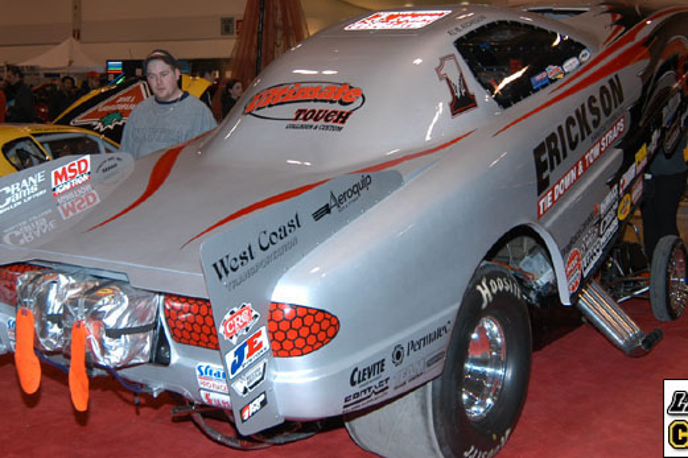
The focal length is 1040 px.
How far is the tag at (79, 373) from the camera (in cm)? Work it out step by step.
Opposite edges: (77, 321), (81, 413)
Physical span ≈ 31.0 cm
Apparent span = √((81 - 77)² + (413 - 321)²) = 92 px
Depth = focal length × physical span / apparent span = 1040 × 31.0 / 92 = 350.4 cm
